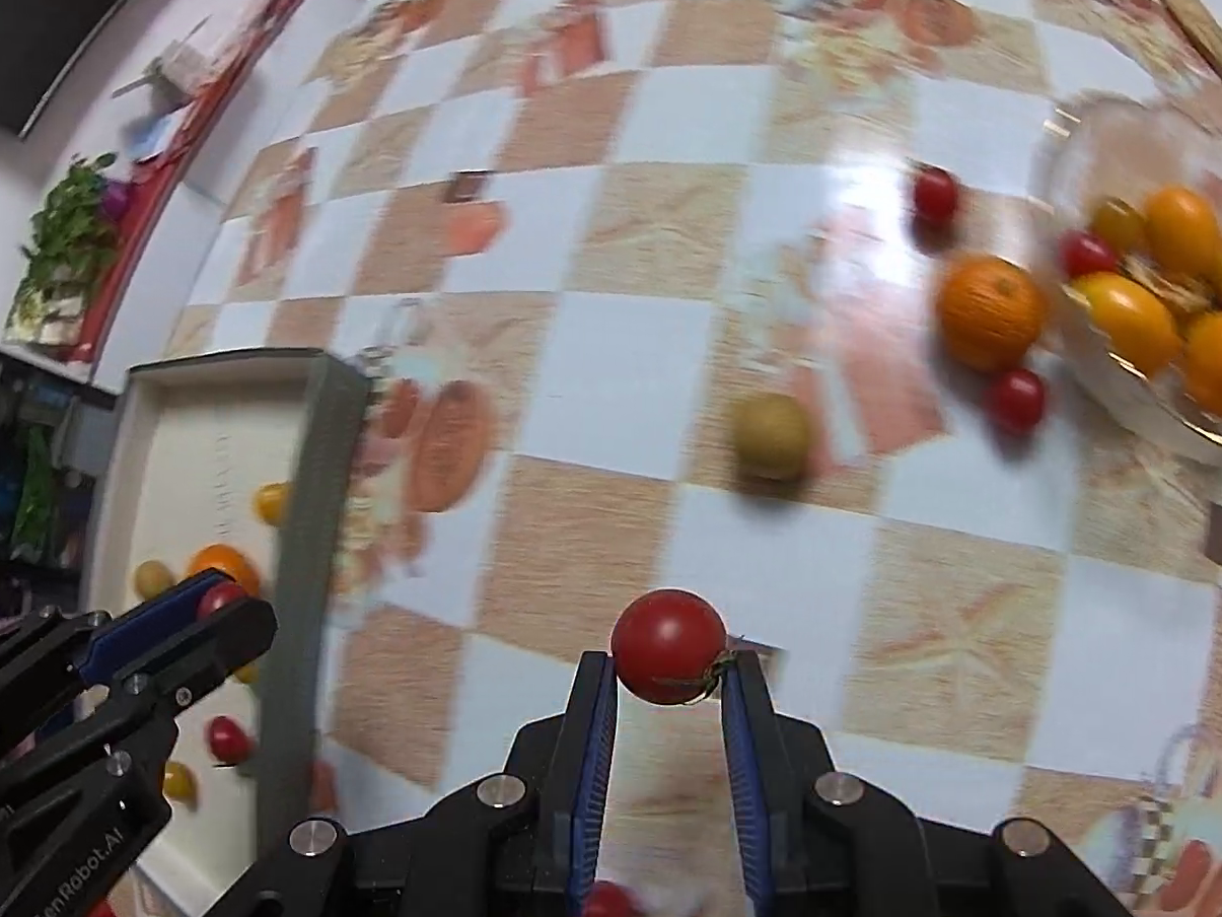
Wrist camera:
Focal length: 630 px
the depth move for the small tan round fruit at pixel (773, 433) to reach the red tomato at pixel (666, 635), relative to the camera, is closer
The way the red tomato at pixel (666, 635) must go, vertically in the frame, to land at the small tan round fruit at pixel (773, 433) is up.
